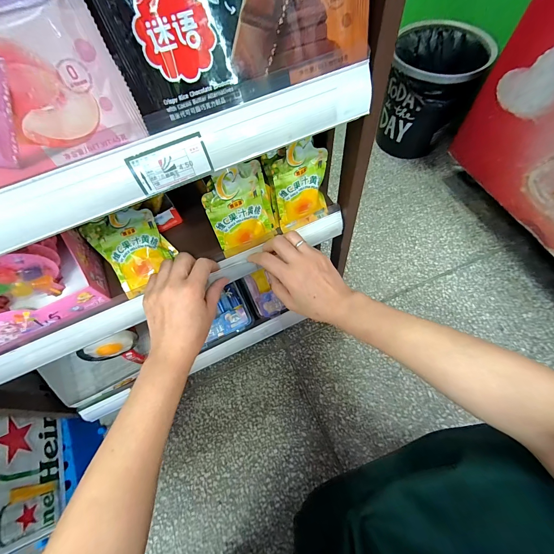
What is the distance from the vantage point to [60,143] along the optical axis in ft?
0.656

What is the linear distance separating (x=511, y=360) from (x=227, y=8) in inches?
14.66

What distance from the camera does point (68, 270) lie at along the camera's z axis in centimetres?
34.6

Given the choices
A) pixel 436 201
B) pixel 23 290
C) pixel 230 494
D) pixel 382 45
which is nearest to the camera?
pixel 382 45

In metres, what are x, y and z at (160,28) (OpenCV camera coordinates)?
(-0.077, -0.163, 0.182)

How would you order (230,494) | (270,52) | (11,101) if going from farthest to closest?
1. (230,494)
2. (270,52)
3. (11,101)

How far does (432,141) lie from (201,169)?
36.92 inches

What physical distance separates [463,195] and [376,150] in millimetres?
319

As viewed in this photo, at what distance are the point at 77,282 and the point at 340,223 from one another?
37.2cm

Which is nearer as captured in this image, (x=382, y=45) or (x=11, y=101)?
(x=11, y=101)

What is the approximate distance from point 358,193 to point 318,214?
0.068 metres

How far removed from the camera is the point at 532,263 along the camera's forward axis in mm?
779

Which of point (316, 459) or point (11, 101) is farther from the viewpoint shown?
point (316, 459)

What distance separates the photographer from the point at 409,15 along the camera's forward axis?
94.0 centimetres

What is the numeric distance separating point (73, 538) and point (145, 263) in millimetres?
278

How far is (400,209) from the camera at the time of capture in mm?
860

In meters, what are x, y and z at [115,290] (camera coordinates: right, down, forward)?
(-0.235, 0.020, 0.406)

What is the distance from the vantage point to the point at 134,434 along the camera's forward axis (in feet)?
0.841

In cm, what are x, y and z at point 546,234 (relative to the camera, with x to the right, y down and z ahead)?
(62.8, -9.9, 64.6)

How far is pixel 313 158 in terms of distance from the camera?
14.03 inches

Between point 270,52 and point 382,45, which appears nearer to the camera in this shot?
point 270,52

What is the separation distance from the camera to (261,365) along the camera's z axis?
681 millimetres

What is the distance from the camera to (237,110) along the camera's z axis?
0.229 metres
